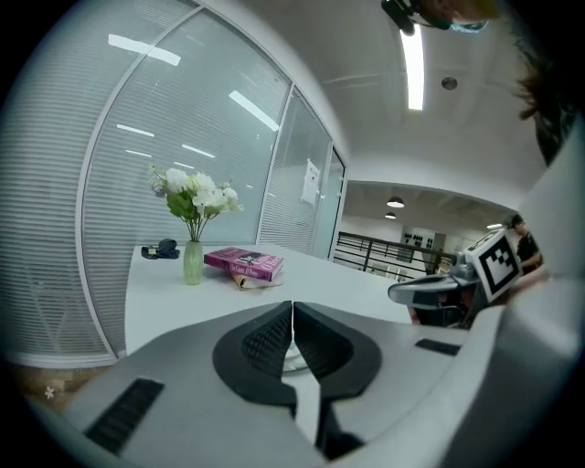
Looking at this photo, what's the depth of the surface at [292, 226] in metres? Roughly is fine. That's 1.5 m.
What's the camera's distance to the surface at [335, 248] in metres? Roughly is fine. It's 2.9 m away.
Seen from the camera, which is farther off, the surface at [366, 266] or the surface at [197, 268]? The surface at [366, 266] is the more distant one.
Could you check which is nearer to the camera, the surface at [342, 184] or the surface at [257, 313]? The surface at [257, 313] is nearer.
